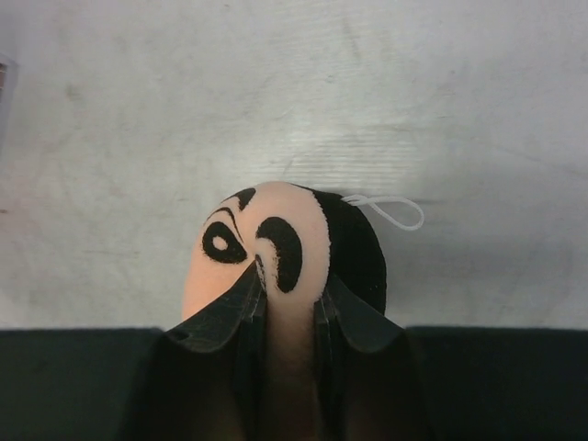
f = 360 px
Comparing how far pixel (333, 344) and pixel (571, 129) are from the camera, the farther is pixel (571, 129).
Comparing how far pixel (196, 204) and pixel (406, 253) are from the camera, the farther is pixel (196, 204).
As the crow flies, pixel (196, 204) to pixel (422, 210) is 15 centimeters.
